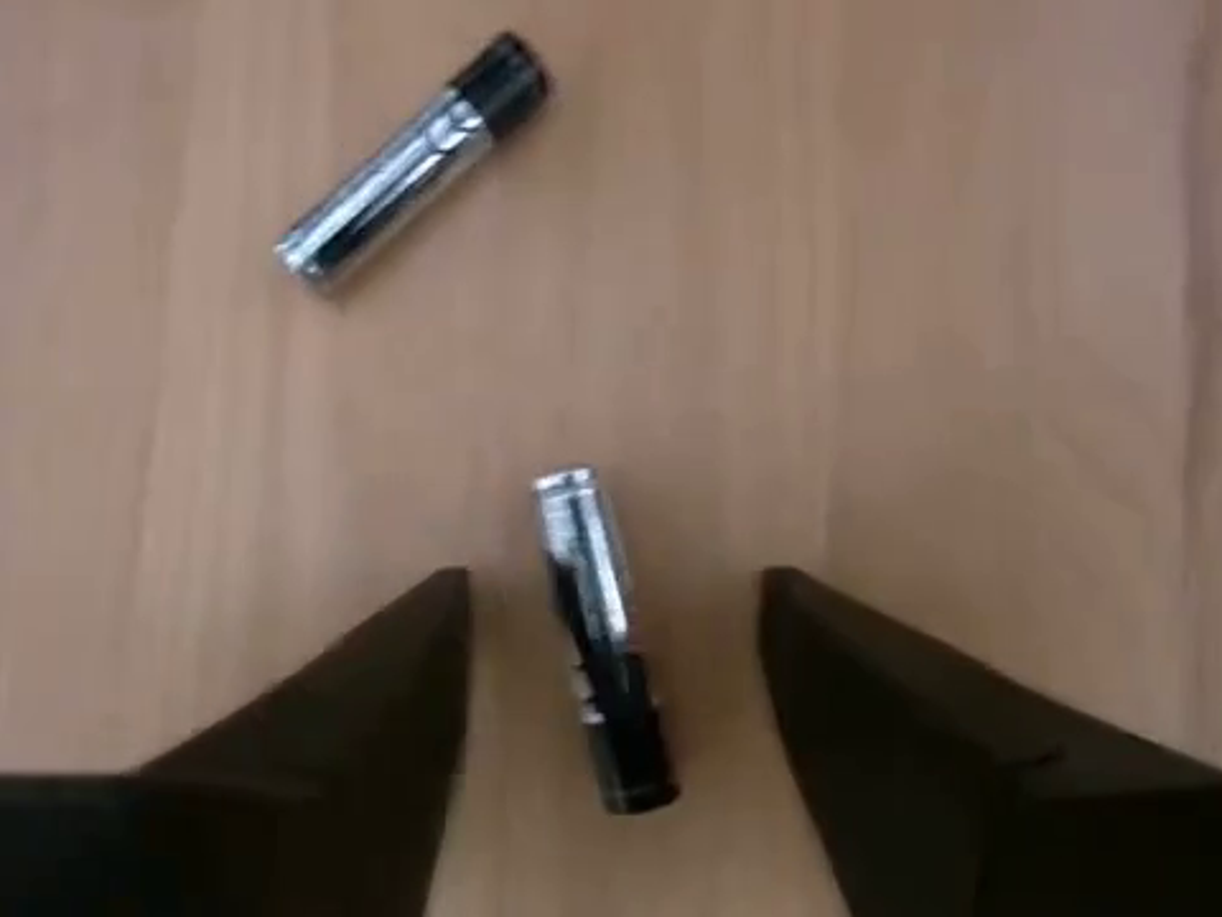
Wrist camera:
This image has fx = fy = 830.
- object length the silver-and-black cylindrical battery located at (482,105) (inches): 1.7
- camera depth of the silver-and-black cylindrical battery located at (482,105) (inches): 4.2
